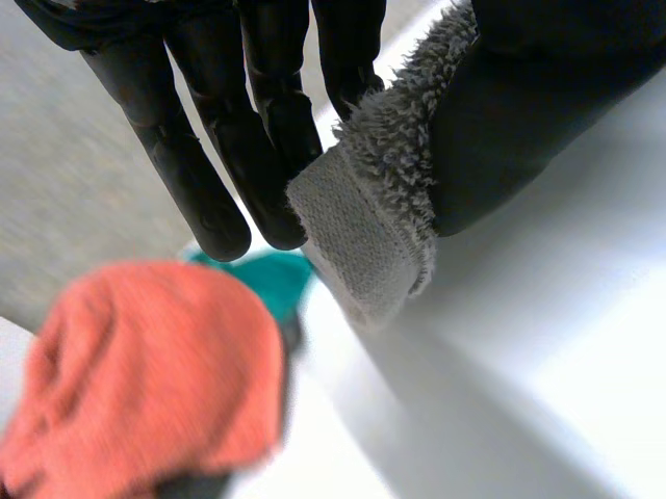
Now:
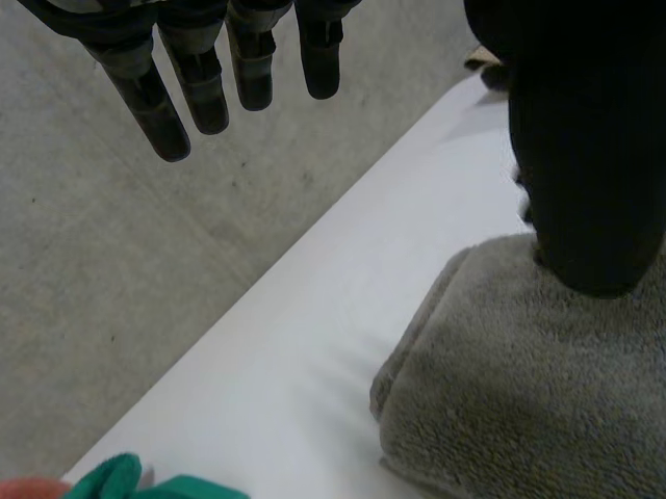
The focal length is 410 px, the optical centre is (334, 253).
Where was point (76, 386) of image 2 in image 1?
[152, 214]
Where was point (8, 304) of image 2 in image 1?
[92, 137]
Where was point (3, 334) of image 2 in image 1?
[90, 164]
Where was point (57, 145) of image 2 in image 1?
out of view
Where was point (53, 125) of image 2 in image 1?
out of view
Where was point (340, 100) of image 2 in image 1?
out of view
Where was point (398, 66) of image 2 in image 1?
out of view
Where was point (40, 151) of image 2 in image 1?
out of view
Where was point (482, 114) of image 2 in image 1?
out of view
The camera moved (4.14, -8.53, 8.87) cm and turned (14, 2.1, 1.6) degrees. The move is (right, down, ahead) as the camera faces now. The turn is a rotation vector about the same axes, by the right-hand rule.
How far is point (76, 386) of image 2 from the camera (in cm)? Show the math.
Same point in image 1: (152, 214)
Lens distortion: small
Without the rotation = (152, 214) rotated by (-14, -2.1, -1.6) degrees = (132, 320)
Shift in y = 320 - 386 = -66 px
Pixels from centre = 320 - 253 = 67 px
Depth = (focal length * move down - pixels from centre * move ahead) / shift = (410 * (-8.53) - 67 * 8.87) / (-66) = (-3497.3 - 594.29) / (-66) = -4091.59 / (-66) = 62.0 cm
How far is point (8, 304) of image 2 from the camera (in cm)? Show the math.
Same point in image 1: (92, 137)
Lens distortion: small
Without the rotation = (92, 137) rotated by (-14, -2.1, -1.6) degrees = (79, 246)
Shift in x = 79 - 8 = 71 px
Pixels from centre = 79 - 334 = -255 px
Depth = (focal length * move right - pixels from centre * move ahead) / shift = (410 * 4.14 - (-255) * 8.87) / 71 = (1697.4 - (-2261.85)) / 71 = 3959.25 / 71 = 55.8 cm
